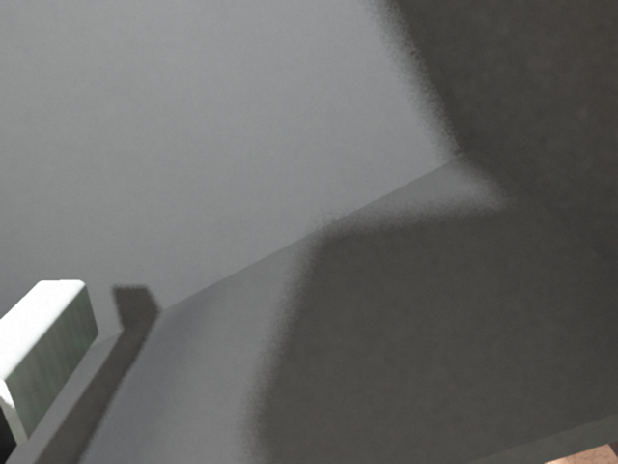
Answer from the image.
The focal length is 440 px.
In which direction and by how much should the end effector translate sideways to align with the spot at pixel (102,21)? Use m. It's 0.04 metres to the left.
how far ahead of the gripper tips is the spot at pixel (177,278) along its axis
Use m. 0.02 metres in the pointing direction.
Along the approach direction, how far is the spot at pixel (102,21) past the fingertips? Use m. It's 0.02 metres.
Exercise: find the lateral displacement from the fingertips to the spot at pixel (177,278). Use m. About 0.03 metres to the left, I think.
